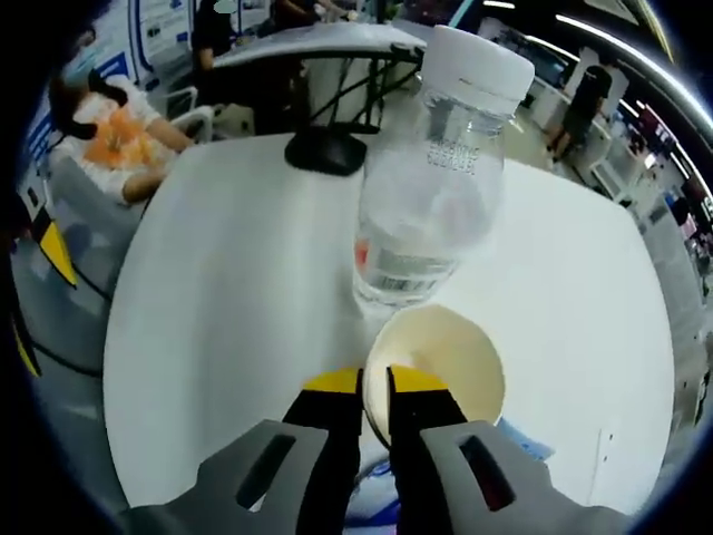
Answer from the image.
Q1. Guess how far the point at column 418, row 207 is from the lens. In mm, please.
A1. The camera is 77 mm from the point at column 418, row 207.

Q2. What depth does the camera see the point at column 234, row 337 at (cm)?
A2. It's about 15.9 cm away.

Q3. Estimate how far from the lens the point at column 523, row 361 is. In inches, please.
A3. 6.7 in.

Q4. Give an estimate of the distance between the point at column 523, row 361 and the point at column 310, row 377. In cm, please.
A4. I'd say 18.8 cm.

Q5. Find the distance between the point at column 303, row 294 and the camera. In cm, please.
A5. Depth: 18.4 cm.

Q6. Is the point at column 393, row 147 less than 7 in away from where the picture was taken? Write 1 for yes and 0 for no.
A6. 1

